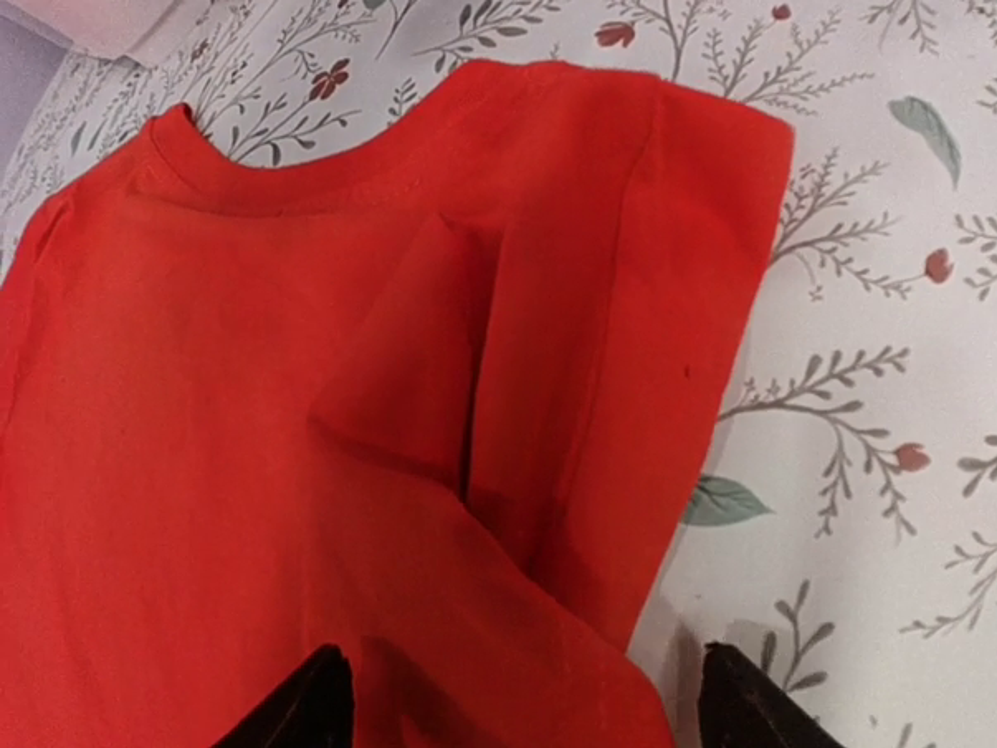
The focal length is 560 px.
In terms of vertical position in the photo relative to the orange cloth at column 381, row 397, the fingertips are further down.
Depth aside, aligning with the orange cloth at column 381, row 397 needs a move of 0.029 meters left and 0.039 meters up.
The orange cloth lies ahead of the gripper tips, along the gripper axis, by 0.035 meters.
